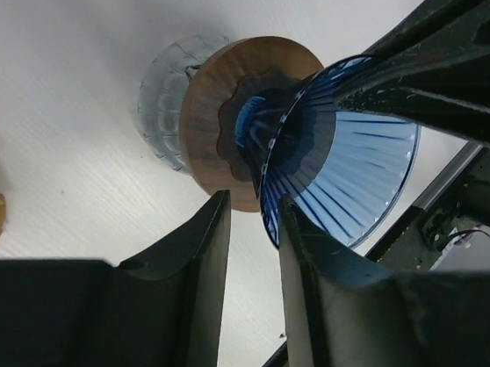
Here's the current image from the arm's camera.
- The blue ribbed cone left of the gripper? Write 1 for yes and 0 for no.
- 0
